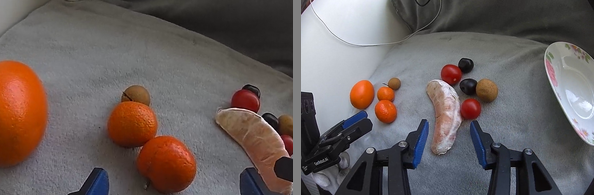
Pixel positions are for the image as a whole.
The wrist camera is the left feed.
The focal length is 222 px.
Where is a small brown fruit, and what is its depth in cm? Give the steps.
Location: (136, 95)
Edges: (122, 92), (150, 96)
Apparent size = √((150 − 122)² + (96 − 92)²) = 28 px
Actual size ≈ 2.4 cm
Depth = focal length × actual size / apparent size = 222 × 2.4 / 28 = 19.0 cm
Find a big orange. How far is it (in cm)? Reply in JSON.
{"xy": [4, 112], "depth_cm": 9.3}
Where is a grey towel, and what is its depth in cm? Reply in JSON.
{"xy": [107, 46], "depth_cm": 23.6}
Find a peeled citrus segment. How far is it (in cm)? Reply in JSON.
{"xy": [255, 139], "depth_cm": 20.6}
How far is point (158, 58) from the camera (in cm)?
25.2
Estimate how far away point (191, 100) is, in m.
0.23
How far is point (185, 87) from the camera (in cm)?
23.7
